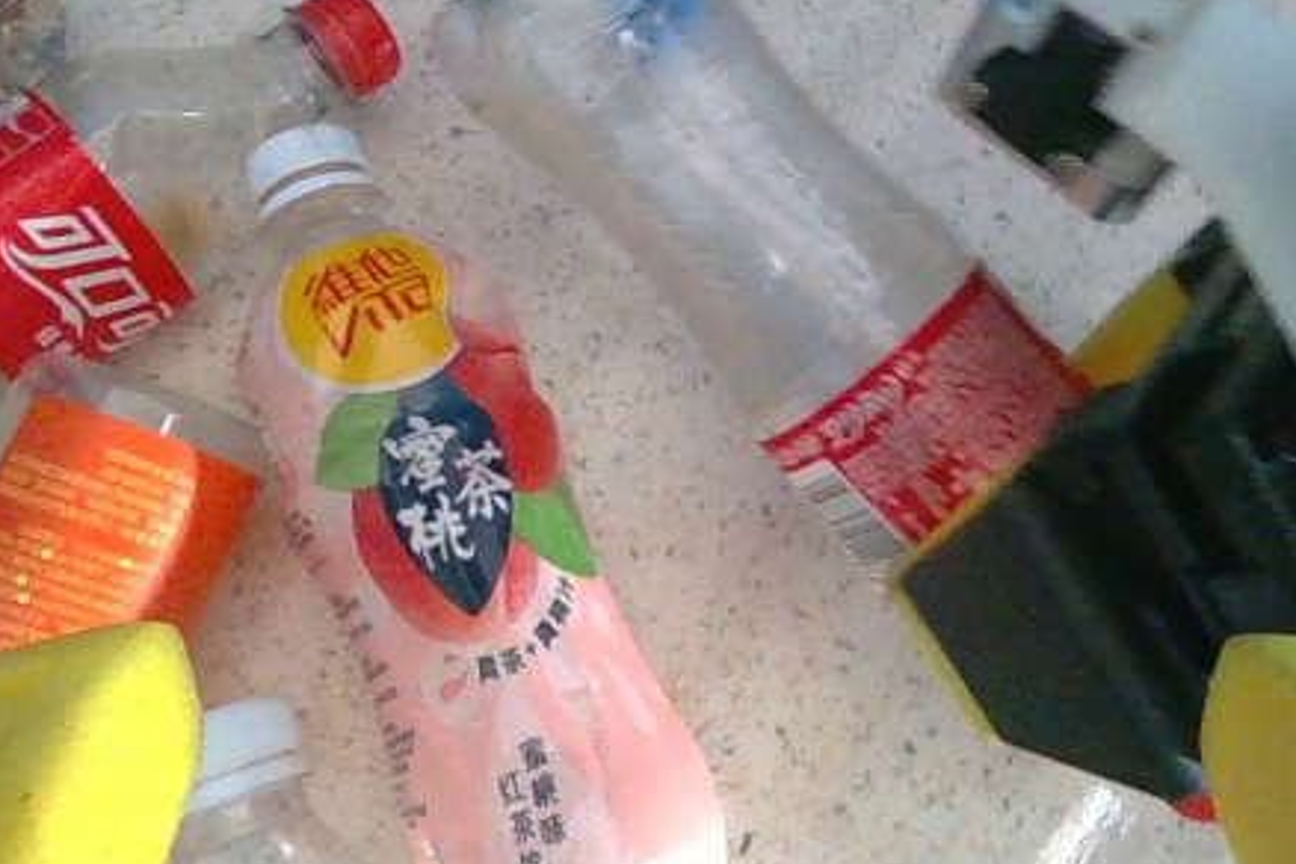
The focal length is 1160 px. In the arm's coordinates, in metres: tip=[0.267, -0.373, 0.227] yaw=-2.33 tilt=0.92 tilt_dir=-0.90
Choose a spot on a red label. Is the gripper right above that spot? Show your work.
Red label: at (7, 226)
Spot straight below the gripper: (566, 761)
Error right in the picture ≈ -0.129 m
Error up in the picture ≈ 0.107 m
Picture right, in the arm's axes = (cos(yaw), sin(yaw)) = (cos(-2.33), sin(-2.33)) = (-0.688, -0.725)
Picture up, in the arm's axes = (-sin(yaw), cos(yaw)) = (0.725, -0.688)
Move = error right × picture right + error up × picture up = -0.129 × (-0.688, -0.725) + 0.107 × (0.725, -0.688) = (0.166, 0.020) m
Goal = tip + move = (0.267, -0.373) + (0.166, 0.020) = (0.433, -0.353) m
Length of the move = √(0.166² + 0.020²) = 0.167 m
Lined up (within 0.02 m)? 0.167 ≥ 0.02, so no
